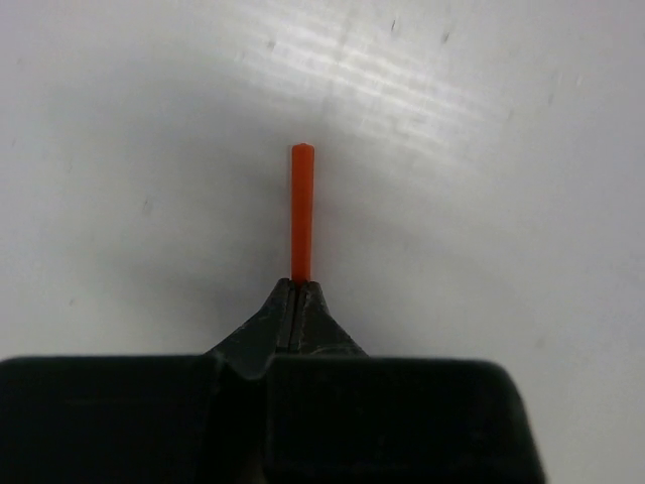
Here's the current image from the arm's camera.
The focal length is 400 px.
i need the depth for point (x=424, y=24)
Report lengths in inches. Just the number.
5.1
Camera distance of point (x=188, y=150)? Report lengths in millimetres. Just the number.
140
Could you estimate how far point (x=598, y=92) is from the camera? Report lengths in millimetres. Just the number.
136
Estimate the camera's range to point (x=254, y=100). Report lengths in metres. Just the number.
0.136
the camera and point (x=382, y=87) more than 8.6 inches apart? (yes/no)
No.
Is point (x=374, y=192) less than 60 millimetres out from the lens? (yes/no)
No.
